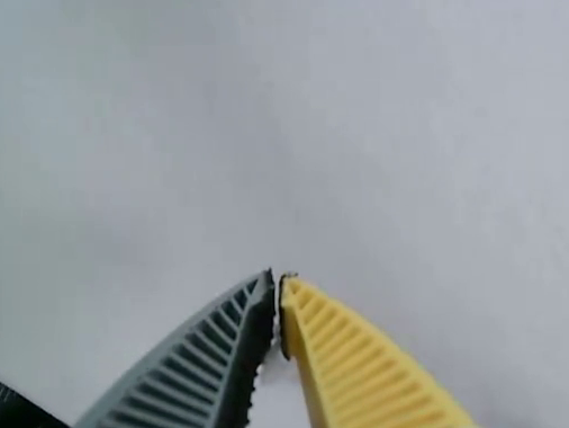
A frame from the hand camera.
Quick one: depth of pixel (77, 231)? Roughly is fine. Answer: 23 centimetres.
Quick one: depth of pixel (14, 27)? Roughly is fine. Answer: 22 centimetres.
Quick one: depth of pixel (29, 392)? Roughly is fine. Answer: 26 centimetres.
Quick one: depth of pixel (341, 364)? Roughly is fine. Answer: 10 centimetres.
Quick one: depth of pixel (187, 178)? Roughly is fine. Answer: 22 centimetres.
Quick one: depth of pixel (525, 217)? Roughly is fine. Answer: 19 centimetres.
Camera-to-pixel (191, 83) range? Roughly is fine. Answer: 21 centimetres.
